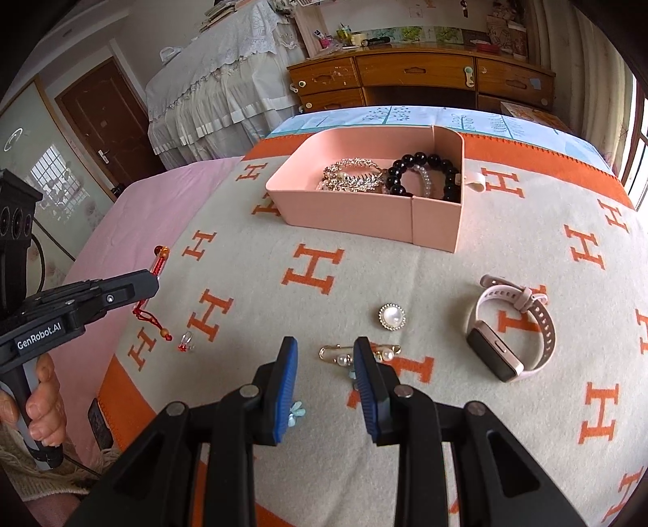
the pink tray near (357, 211) ↔ the gold pearl pin near (344, 357) distance = 11.1 cm
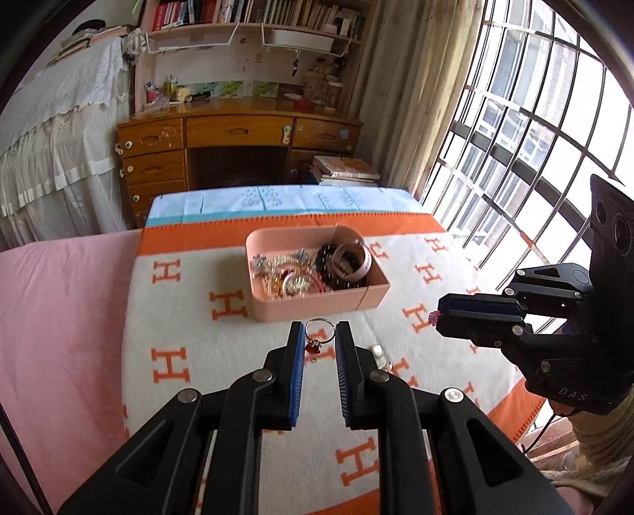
the white blanket near (190, 317) ↔ the pink box near (317, 305) distance = 16.4 cm
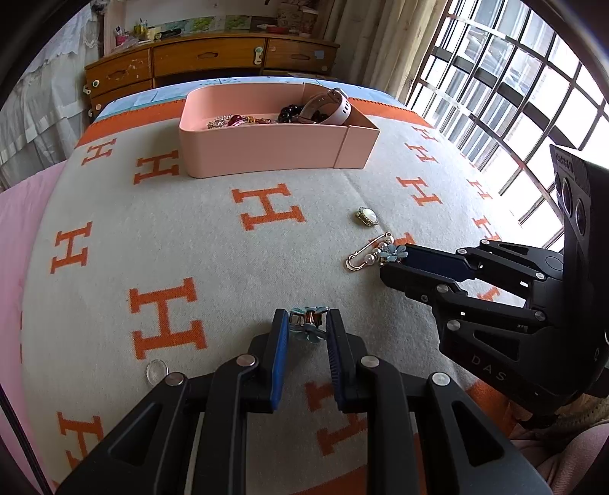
pixel (495, 242) ↔ the flower clip near (306, 324) distance = 15.1 cm
